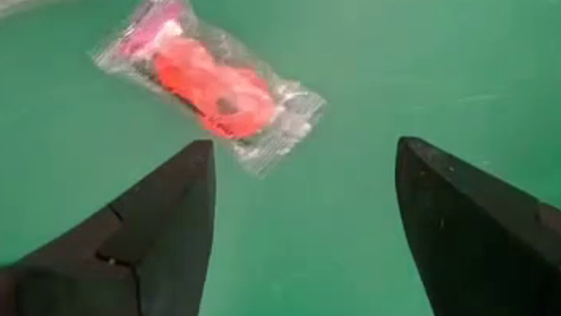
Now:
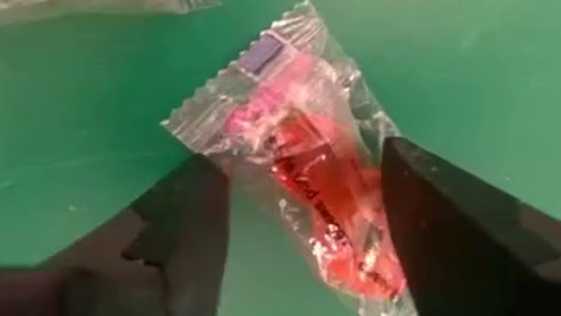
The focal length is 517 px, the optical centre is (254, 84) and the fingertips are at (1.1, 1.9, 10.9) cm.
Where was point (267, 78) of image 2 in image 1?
[144, 24]
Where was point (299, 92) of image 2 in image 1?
[164, 29]
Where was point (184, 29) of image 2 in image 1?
[112, 1]
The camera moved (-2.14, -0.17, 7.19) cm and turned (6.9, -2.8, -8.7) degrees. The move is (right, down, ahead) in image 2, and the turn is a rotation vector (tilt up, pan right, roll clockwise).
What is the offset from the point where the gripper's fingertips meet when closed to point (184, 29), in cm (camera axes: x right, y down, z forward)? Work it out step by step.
In image 1: (112, 1)
Lens distortion: small
Without the rotation = (112, 1) rotated by (-6.9, 2.8, 8.7) degrees = (150, 46)
Disparity in x = 150 - 184 = -34 px
Pixels from centre = 150 - 254 = -104 px
Depth = (focal length * move right - pixels from centre * move ahead) / disparity = (517 * (-2.14) - (-104) * 7.19) / (-34) = (-1106.38 - (-747.76)) / (-34) = -358.62 / (-34) = 10.5 cm
Right of the camera = (x - centre x) * depth / focal length = (184 - 254) * 10.5 / 517 = -1.4 cm
Down from the camera = (y - centre y) * depth / focal length = (29 - 84) * 10.5 / 517 = -1.1 cm
From the fingertips = (right, down, depth) - fingertips = (-1.4, -1.1, 10.5) - (1.1, 1.9, 10.9) = (-2.5, -3.0, -0.4) cm
Would closing now pinch that exact spot? no
